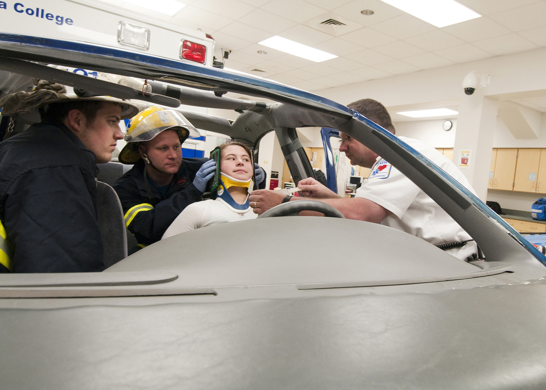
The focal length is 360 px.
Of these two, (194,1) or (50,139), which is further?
(194,1)

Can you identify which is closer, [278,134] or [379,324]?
[379,324]

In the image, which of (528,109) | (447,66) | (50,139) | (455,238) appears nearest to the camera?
(50,139)

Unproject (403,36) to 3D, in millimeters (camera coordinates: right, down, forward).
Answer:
(2392, -2905, 6594)

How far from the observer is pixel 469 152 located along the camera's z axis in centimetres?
752

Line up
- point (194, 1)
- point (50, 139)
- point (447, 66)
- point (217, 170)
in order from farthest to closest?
point (447, 66) → point (194, 1) → point (217, 170) → point (50, 139)

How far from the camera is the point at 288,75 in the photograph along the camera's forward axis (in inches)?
400

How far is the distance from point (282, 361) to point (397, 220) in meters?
1.47

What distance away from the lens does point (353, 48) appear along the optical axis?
7.43 metres

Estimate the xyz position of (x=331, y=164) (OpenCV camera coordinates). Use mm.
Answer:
(391, -201, 2414)

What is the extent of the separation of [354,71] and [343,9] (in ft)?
11.3

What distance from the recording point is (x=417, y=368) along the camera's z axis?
20.0 inches

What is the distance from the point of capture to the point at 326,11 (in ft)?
19.4

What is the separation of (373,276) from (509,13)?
6.37 meters

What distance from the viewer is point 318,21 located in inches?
252

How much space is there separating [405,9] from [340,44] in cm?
184

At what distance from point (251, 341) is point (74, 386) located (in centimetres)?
22

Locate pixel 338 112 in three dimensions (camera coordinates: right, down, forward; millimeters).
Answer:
(196, -248, 1081)

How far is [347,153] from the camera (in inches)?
88.5

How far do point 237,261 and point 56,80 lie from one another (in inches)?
24.1

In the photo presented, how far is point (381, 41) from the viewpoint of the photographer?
6.91 metres

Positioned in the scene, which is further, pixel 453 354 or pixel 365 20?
pixel 365 20

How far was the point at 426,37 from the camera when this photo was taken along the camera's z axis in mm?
6555
